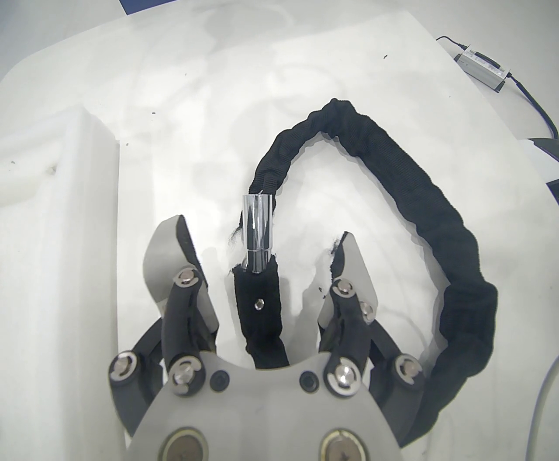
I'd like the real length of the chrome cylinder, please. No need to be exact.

50 millimetres

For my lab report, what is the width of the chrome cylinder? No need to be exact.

19 millimetres

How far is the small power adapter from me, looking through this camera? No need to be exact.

927 millimetres

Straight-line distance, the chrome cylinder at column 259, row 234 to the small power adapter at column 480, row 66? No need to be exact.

1597 millimetres

